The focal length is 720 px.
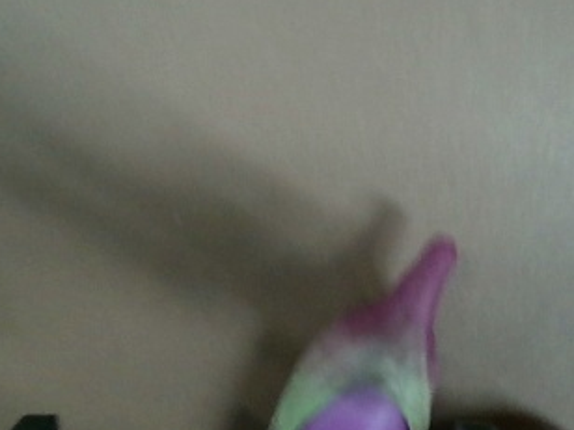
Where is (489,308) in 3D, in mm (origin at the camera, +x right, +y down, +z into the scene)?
(58, 27, 207)

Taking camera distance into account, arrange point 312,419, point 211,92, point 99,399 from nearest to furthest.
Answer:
1. point 312,419
2. point 211,92
3. point 99,399

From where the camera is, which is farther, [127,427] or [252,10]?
[127,427]

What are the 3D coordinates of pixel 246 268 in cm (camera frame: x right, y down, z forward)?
(-1.1, 1.5, 20.3)

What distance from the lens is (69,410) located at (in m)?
0.215

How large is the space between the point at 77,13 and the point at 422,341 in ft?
0.392

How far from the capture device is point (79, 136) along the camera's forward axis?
0.633 ft

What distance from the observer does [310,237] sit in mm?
201

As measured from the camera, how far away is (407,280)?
187mm

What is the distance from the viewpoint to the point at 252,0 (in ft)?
0.604

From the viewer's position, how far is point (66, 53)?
0.614ft

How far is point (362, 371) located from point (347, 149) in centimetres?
6.0

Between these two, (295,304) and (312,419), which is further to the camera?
(295,304)

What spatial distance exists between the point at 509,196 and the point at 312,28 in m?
0.071

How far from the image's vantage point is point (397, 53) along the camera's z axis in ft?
0.616

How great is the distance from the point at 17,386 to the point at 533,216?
156 millimetres

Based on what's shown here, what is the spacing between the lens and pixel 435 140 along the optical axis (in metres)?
0.194

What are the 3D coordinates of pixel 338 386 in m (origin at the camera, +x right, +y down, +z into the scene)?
(0.012, 0.040, 0.168)

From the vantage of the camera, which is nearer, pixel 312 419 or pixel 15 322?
pixel 312 419

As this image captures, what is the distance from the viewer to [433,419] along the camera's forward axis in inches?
8.54

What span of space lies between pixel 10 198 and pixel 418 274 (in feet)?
0.365

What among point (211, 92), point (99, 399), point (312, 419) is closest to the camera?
point (312, 419)

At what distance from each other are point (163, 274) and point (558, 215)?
4.40 inches
